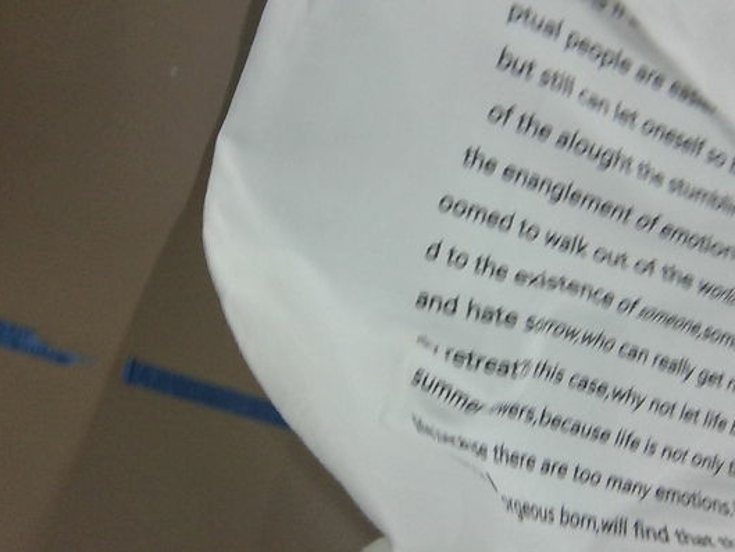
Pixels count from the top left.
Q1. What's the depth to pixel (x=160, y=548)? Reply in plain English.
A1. 0.29 meters, roughly.

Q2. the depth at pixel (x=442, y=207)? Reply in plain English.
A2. The camera is 0.27 meters from pixel (x=442, y=207).

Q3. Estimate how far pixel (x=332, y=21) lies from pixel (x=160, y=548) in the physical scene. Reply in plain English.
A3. Approximately 0.24 meters.

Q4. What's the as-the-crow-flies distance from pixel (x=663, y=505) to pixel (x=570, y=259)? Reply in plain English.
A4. About 0.12 meters apart.

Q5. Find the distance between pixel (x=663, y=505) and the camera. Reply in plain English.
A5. I'd estimate 0.30 meters.

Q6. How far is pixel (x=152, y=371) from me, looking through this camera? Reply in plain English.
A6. Somewhere near 0.27 meters.

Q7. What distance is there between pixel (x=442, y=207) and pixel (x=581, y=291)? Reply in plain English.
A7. Roughly 0.07 meters in a straight line.

